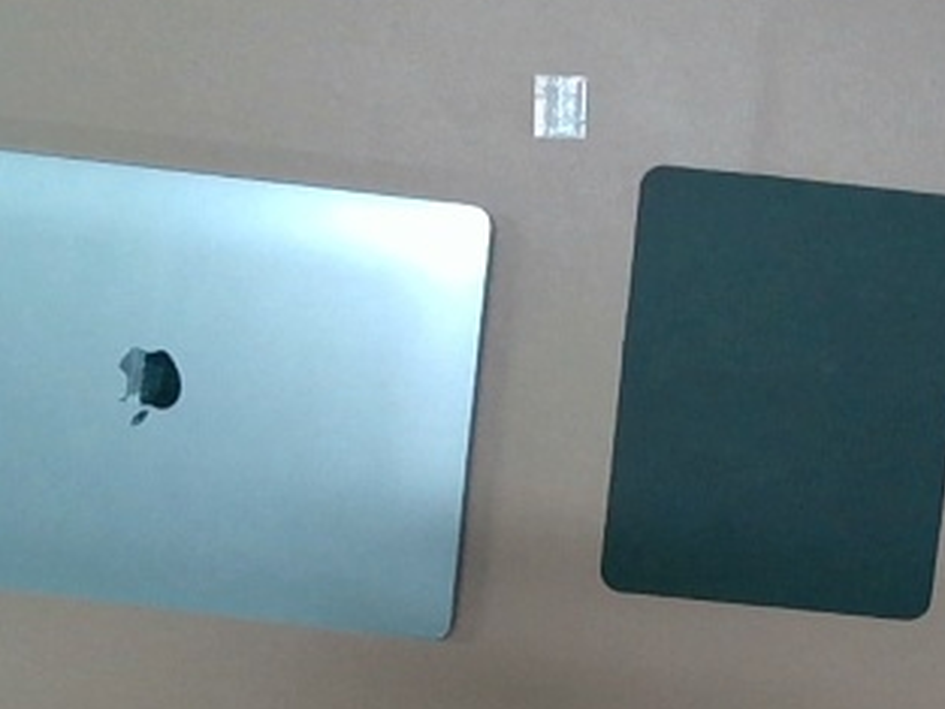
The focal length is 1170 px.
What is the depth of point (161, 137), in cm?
55.6
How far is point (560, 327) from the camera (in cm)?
56.4
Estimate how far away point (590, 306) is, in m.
0.563
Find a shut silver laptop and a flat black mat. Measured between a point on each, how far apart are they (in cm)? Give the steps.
Shut silver laptop: at (164, 387), depth ≈ 56.0 cm
Flat black mat: at (795, 393), depth ≈ 56.6 cm
Gap in the image plane ≈ 30.3 cm
Depth gap = 56.6 - 56.0 = 0.6 cm
Total distance = √(gap in the image plane² + depth gap²) = √(30.3² + 0.6²) = 30.3 cm
